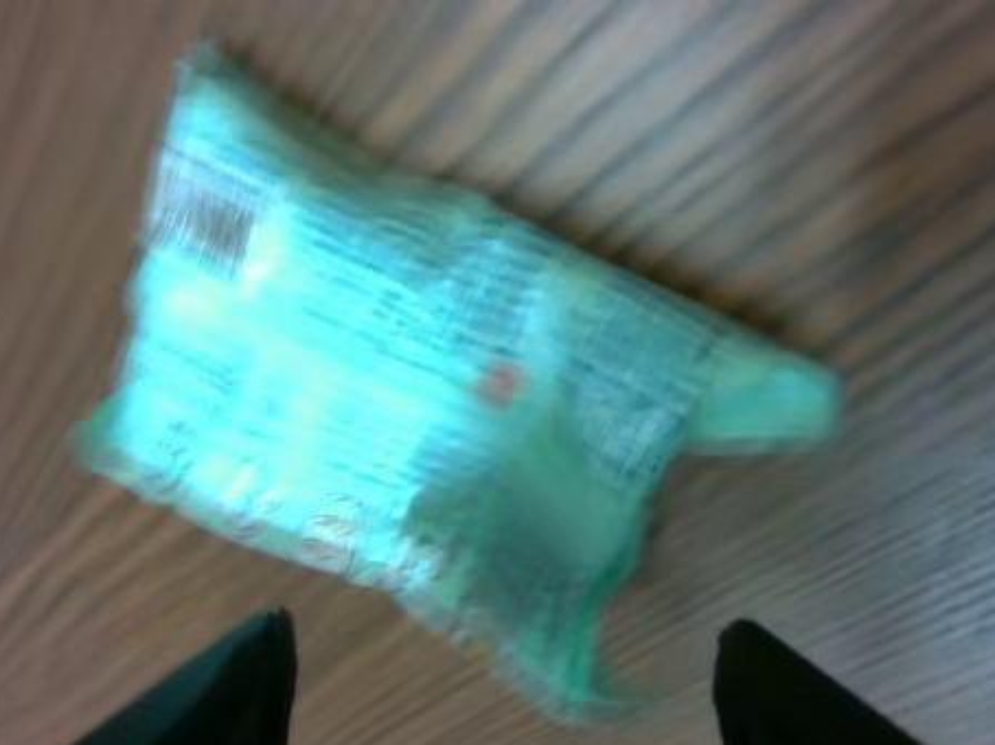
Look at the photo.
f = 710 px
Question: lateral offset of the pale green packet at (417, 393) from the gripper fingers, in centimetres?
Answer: From here, 1.5 centimetres to the left.

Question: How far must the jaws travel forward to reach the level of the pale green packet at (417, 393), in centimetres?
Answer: Around 3.9 centimetres forward.

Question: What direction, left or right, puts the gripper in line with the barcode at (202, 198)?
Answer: Left!

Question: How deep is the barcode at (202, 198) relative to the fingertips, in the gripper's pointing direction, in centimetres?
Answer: 5.4 centimetres forward.

